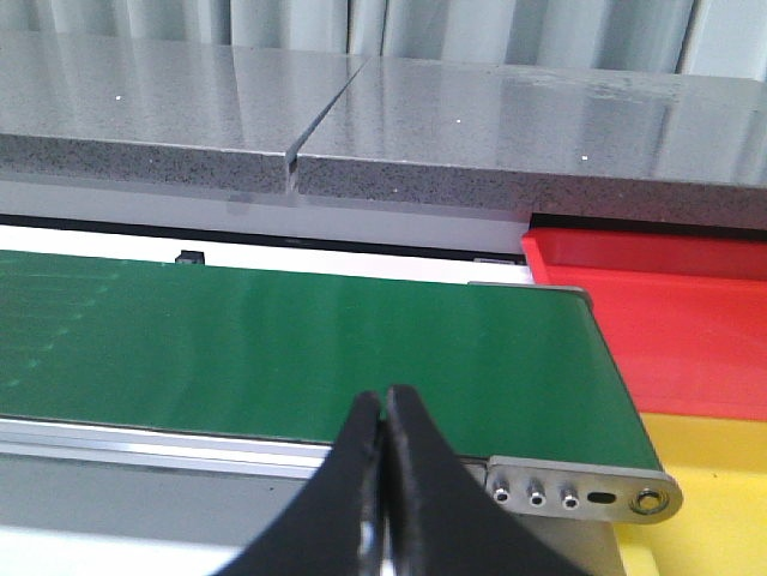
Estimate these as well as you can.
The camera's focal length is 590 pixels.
> Say the move that gets the fingers lined up with the yellow tray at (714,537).
1. right by 168 mm and up by 162 mm
2. left by 168 mm and down by 162 mm
3. right by 168 mm and down by 162 mm
4. left by 168 mm and up by 162 mm
3. right by 168 mm and down by 162 mm
> How far forward along the gripper's axis does the yellow tray sit relative to the gripper's fingertips?
1. 141 mm
2. 303 mm
1. 141 mm
